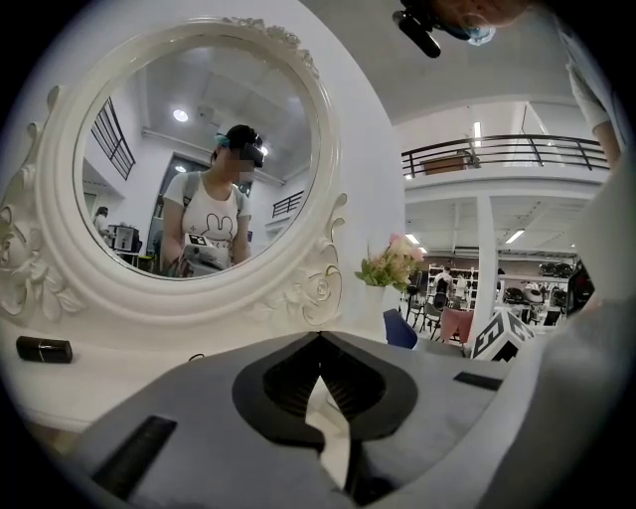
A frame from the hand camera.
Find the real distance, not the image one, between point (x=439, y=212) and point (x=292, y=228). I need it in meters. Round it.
Around 3.82 meters.
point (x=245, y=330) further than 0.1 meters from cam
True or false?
True.
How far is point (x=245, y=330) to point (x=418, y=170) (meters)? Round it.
Around 3.87 meters.
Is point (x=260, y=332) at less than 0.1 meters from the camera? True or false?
False.
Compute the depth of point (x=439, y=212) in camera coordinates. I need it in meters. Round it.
Around 2.76 meters.
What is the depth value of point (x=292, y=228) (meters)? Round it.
Around 0.27 meters.
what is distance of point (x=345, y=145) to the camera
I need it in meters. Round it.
Around 0.38 meters.
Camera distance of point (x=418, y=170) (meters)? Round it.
Around 2.65 meters.
